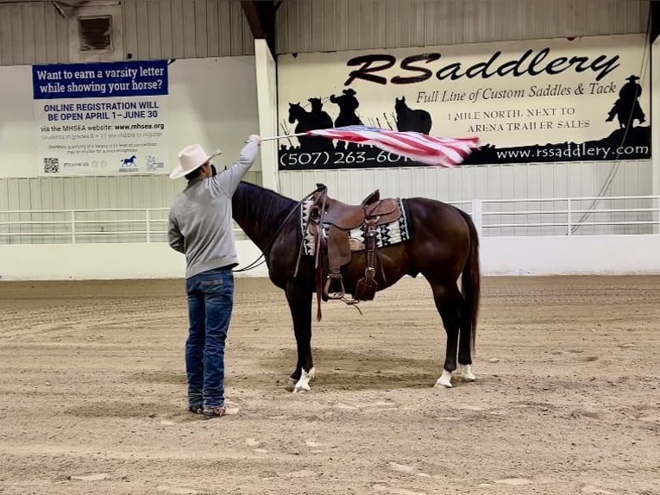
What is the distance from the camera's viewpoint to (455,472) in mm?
2661

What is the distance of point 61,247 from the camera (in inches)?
442

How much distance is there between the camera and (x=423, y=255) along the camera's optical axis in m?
4.17

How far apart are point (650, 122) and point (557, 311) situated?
6.43 metres

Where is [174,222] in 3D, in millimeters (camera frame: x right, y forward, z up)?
(-982, 3562, 156)

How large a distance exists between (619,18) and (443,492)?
1170cm

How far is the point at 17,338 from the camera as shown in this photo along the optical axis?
6204 millimetres

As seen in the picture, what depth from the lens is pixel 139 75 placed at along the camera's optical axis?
494 inches

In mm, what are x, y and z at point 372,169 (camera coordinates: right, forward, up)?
(900, 11985, 1662)

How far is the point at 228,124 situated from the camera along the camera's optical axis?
12.4 m

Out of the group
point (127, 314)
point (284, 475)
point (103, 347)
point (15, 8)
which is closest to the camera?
point (284, 475)

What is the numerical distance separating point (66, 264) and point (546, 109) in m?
10.2

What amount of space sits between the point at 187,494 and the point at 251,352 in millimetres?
2834

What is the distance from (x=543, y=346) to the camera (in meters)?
5.23

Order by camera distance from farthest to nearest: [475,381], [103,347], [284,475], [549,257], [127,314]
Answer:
1. [549,257]
2. [127,314]
3. [103,347]
4. [475,381]
5. [284,475]

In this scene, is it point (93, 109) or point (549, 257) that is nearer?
point (549, 257)

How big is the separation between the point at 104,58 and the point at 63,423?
11.1m

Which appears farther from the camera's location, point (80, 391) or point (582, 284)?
point (582, 284)

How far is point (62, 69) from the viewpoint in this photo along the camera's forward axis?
12.6 meters

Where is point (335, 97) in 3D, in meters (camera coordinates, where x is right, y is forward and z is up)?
(0.11, 12.07, 3.21)

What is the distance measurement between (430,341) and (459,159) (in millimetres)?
2031

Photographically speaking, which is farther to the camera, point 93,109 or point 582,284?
point 93,109

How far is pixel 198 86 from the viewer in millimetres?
12451
